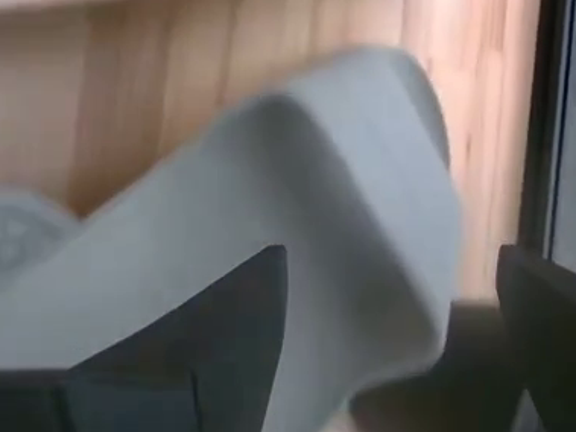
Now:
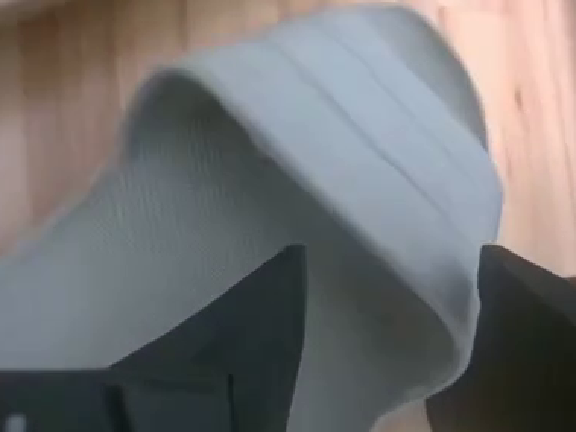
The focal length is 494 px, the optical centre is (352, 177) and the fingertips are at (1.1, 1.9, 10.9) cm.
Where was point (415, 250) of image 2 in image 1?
[420, 251]
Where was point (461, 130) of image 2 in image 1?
[441, 164]
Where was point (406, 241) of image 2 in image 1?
[416, 242]
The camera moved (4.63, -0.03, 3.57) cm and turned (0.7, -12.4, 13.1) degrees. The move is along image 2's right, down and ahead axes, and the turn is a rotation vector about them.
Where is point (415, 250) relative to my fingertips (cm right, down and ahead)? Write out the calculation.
Match in image 1: (420, 251)
Lens distortion: small
Corrected for the turn = (420, 251) rotated by (-0.7, 12.4, -13.1) degrees = (551, 231)
Shift in x = 551 − 415 = 136 px
Pixels from centre = 551 − 352 = 199 px
Depth = (focal length × move right − pixels from centre × move ahead) ÷ shift = (494 × 4.63 − 199 × 3.57) ÷ 136 = (2287.22 − 710.43) ÷ 136 = 1576.79 ÷ 136 = 11.6 cm
Right of the camera = (x − centre x) × depth ÷ focal length = (415 − 352) × 11.6 ÷ 494 = 1.5 cm
Down from the camera = (y − centre y) × depth ÷ focal length = (250 − 177) × 11.6 ÷ 494 = 1.7 cm
Offset = (right, down, depth) − fingertips = (1.5, 1.7, 11.6) − (1.1, 1.9, 10.9) = (0.4, -0.2, 0.7) cm
Between the fingers? maybe
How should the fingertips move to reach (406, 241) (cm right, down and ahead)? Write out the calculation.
Match in image 1: (416, 242)
Lens distortion: small
Corrected for the turn = (416, 242) rotated by (-0.7, 12.4, -13.1) degrees = (544, 222)
Shift in x = 544 − 406 = 138 px
Pixels from centre = 544 − 352 = 192 px
Depth = (focal length × move right − pixels from centre × move ahead) ÷ shift = (494 × 4.63 − 192 × 3.57) ÷ 138 = (2287.22 − 685.44) ÷ 138 = 1601.78 ÷ 138 = 11.6 cm
Right of the camera = (x − centre x) × depth ÷ focal length = (406 − 352) × 11.6 ÷ 494 = 1.3 cm
Down from the camera = (y − centre y) × depth ÷ focal length = (241 − 177) × 11.6 ÷ 494 = 1.5 cm
Offset = (right, down, depth) − fingertips = (1.3, 1.5, 11.6) − (1.1, 1.9, 10.9) = (0.2, -0.4, 0.7) cm
Between the fingers? maybe
